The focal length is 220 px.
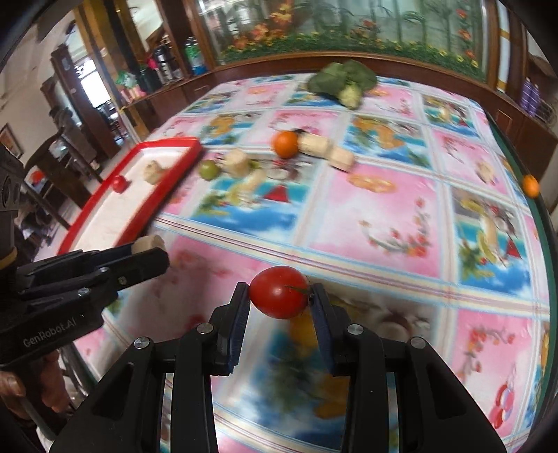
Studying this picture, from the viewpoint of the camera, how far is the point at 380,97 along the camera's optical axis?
13.10 inches

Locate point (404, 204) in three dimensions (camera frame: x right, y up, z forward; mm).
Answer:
(128, 29, 188)

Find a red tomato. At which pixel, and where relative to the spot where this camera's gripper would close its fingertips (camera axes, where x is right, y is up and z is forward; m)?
(279, 296), offset (0.000, 0.004, -0.023)

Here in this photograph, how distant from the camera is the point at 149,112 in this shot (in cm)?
162.2

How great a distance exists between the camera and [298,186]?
227 mm

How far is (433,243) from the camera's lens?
0.16 m

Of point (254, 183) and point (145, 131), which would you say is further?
point (145, 131)

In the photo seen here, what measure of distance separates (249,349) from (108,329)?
0.555 ft

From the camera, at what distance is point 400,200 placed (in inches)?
7.51

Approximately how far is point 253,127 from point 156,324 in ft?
1.05

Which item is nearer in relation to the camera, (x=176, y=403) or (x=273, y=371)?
(x=176, y=403)

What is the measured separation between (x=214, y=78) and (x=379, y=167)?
1445mm

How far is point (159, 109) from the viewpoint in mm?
1308

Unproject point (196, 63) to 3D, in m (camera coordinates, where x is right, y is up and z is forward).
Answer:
(-0.547, 1.141, 1.035)

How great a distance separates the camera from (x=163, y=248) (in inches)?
5.86

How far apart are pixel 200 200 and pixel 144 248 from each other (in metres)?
0.12

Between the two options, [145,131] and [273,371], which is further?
[145,131]

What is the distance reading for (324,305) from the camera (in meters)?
0.09
